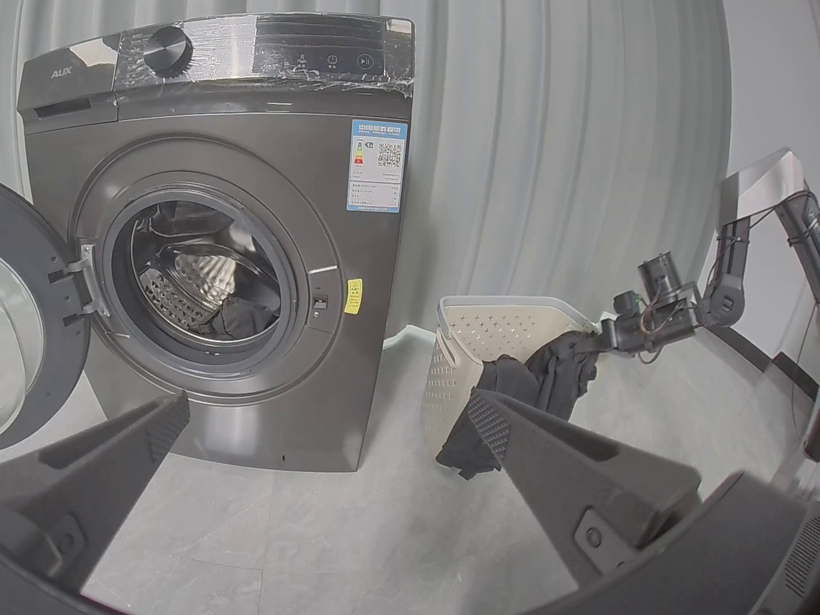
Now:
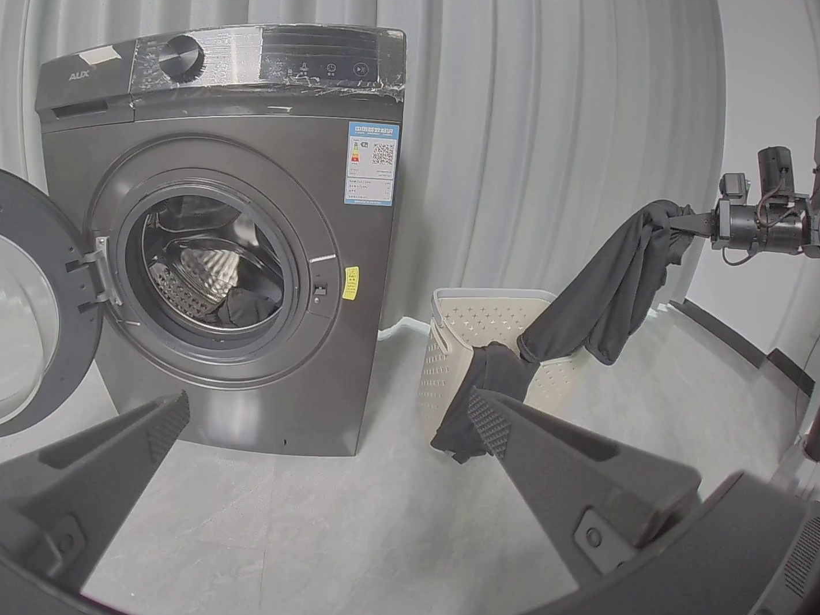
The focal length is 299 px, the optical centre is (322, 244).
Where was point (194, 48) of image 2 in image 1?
[180, 40]
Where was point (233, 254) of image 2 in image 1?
[230, 260]
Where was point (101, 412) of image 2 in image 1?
[95, 423]
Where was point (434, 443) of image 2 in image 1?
[439, 458]
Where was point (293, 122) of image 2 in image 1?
[290, 120]
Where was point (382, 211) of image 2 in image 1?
[388, 218]
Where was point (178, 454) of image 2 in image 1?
[172, 468]
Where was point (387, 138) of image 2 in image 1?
[394, 137]
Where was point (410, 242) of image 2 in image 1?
[414, 247]
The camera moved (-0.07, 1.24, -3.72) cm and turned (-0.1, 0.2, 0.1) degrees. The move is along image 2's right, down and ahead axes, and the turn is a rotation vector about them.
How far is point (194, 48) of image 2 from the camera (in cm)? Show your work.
In image 1: (180, 40)
Lens distortion: too large to triangulate
Depth ~ 32.6 cm
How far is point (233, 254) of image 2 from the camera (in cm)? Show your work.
In image 1: (230, 260)
Lens distortion: small
Corrected for the turn = (230, 260) rotated by (0.1, -0.2, -0.1) degrees = (229, 260)
Parallax in y = 260 - 254 = 6 px, too small to triangulate
Depth ~ 76.0 cm
